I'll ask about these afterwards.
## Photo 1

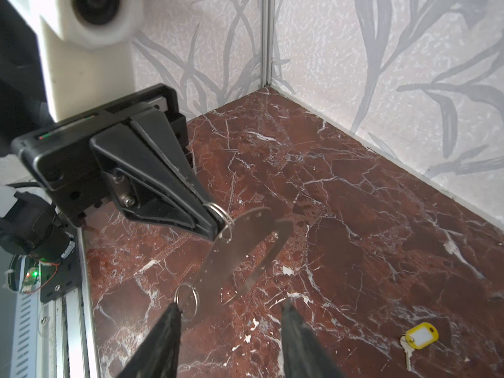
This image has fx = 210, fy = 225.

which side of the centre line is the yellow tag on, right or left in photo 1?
Right

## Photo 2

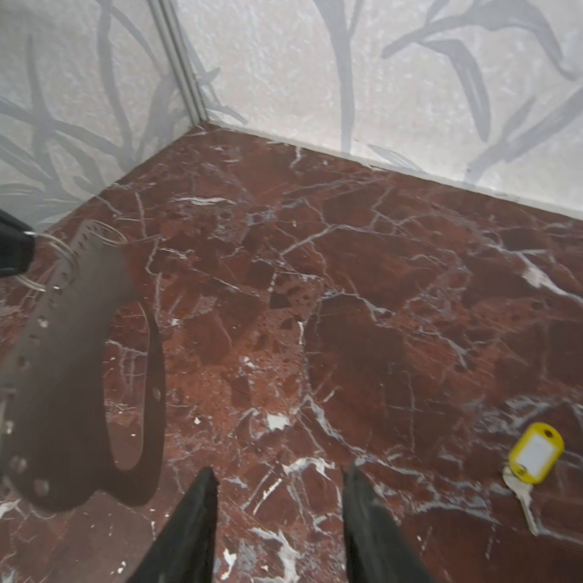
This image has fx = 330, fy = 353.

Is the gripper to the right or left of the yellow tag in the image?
Left

